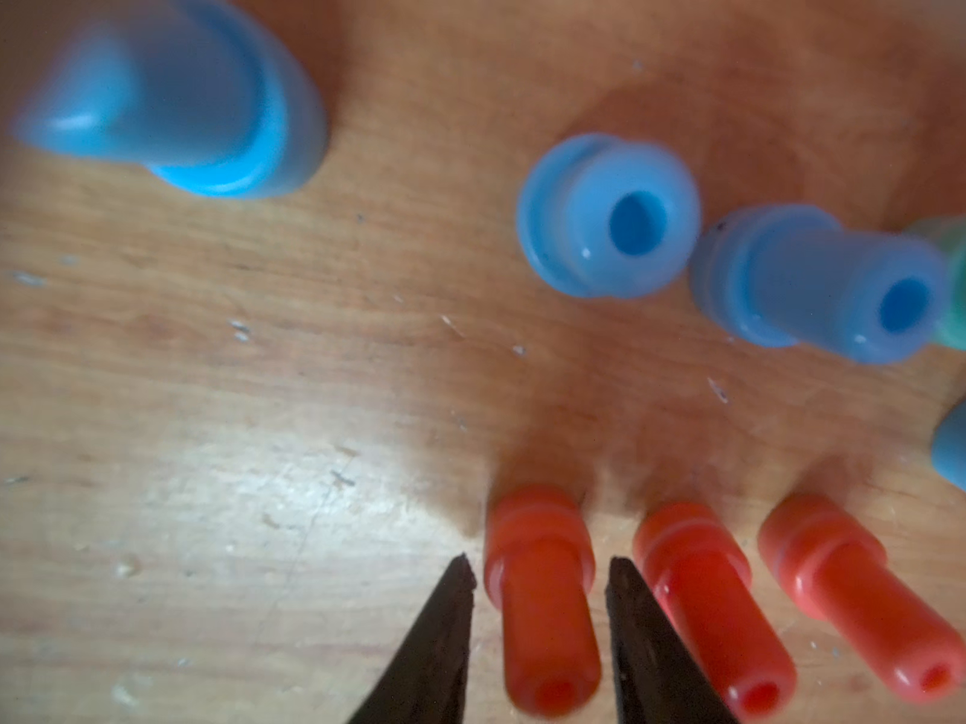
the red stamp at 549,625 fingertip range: 2 cm
